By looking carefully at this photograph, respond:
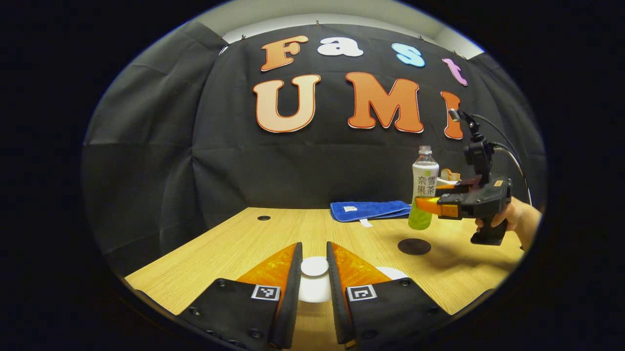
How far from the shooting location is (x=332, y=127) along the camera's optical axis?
622 mm

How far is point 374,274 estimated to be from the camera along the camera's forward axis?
0.271 ft

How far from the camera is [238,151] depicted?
651 mm

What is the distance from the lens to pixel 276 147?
0.66 metres

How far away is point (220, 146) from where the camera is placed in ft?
2.07

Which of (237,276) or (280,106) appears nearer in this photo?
(237,276)

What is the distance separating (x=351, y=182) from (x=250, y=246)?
0.49m

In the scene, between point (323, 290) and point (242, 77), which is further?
point (242, 77)

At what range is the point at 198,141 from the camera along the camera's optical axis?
0.59 m

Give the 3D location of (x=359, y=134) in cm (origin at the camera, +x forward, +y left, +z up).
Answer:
(61.2, -19.4, 20.9)

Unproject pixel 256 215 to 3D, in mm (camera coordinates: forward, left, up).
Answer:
(624, 244, -184)

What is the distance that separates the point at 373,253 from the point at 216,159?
2.463 feet

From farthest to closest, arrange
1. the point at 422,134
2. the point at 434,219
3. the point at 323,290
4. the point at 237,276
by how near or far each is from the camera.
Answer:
the point at 422,134
the point at 434,219
the point at 237,276
the point at 323,290

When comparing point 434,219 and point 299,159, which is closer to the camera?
point 434,219

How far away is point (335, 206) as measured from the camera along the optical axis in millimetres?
655

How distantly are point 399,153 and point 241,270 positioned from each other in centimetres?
71.5

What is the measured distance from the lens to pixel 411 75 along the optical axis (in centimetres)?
49.7

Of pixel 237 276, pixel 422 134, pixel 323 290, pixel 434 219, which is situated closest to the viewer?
pixel 323 290

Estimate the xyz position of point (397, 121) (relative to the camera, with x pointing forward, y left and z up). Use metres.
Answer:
(0.565, -0.365, 0.278)

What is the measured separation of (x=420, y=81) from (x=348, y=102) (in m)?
0.44

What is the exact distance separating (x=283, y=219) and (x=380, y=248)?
0.38m

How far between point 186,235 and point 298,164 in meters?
0.66

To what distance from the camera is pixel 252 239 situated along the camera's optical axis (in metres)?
0.41
